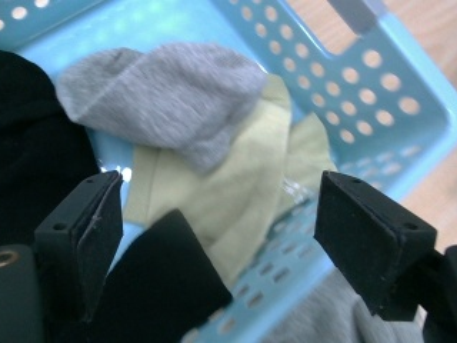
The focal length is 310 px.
If this image were displayed mirrored, would the part of the blue basket at [386, 103] show up on the right or left half?
A) right
B) left
B
Which side of the image centre is crowded by the blue basket at [386, 103], right or left?
A) right
B) left
A
